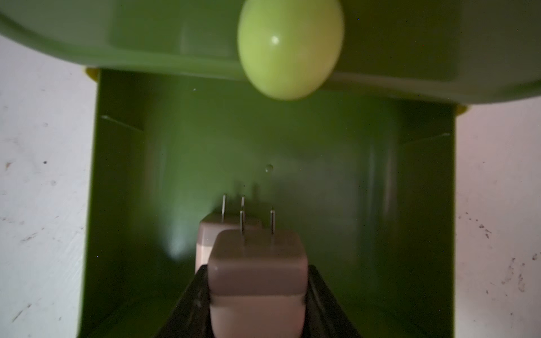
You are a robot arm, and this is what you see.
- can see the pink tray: No
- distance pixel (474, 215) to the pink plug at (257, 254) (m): 0.19
